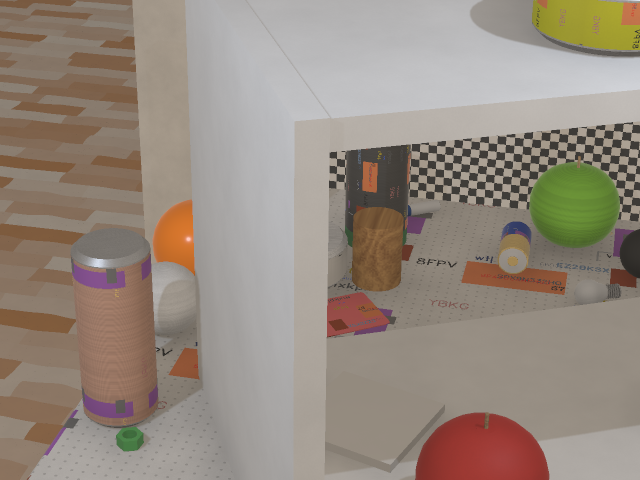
* **line length the spot at pixel (18, 216) to the battery near (514, 247):** 2.153 meters.
* **depth to the cylinder near (377, 248):** 1.108 meters.
* **the nut near (129, 439) depth from viewpoint:** 0.925 meters.
* **the battery near (514, 247) z-depth:** 1.143 meters.
